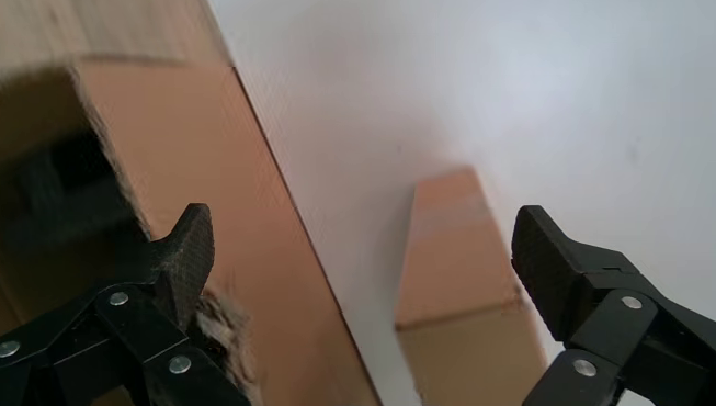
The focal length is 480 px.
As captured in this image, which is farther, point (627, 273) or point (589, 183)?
point (589, 183)

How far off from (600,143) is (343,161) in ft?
0.688

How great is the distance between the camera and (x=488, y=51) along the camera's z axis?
37.3cm

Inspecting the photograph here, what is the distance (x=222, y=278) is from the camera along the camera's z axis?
0.280 m

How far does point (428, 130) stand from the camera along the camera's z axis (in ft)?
1.321

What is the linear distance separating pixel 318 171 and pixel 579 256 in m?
0.319

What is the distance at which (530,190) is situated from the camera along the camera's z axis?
16.15 inches

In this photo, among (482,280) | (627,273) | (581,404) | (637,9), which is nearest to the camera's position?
(581,404)

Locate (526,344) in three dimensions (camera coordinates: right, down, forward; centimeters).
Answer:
(6.2, 5.2, 18.0)

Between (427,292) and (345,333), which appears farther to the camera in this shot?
(345,333)

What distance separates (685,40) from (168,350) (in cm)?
40.8

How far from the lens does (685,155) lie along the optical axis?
384mm

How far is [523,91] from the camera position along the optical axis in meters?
0.381

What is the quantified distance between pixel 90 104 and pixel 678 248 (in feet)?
1.468

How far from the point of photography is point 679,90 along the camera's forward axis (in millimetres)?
367

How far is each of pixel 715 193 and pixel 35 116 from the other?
0.501 m

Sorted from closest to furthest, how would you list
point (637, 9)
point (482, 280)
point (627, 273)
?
point (627, 273), point (482, 280), point (637, 9)

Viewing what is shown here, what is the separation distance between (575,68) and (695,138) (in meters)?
0.110

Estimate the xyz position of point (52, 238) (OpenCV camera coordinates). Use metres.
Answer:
(-0.254, 0.030, 0.382)

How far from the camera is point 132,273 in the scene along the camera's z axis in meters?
0.116

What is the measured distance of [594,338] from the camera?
9.4cm

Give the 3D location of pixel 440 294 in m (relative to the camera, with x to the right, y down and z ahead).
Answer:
(0.033, 0.038, 0.199)

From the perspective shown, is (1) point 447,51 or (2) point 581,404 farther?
(1) point 447,51
